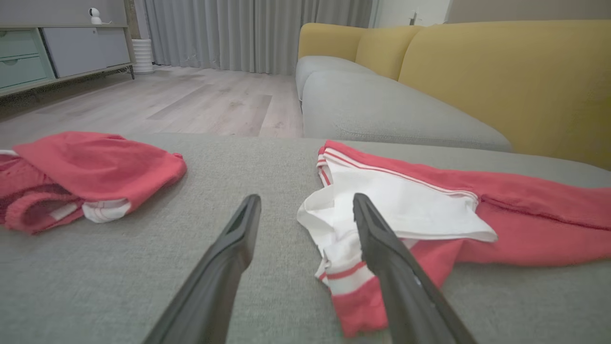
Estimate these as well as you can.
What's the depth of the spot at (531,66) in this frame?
About 0.650 metres from the camera.

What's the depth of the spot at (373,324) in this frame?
About 0.143 metres from the camera.

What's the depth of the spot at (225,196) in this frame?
About 0.243 metres from the camera.

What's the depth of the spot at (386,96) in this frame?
About 0.835 metres from the camera.

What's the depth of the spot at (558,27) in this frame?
About 0.608 metres from the camera.

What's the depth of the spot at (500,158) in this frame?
About 0.408 metres from the camera.

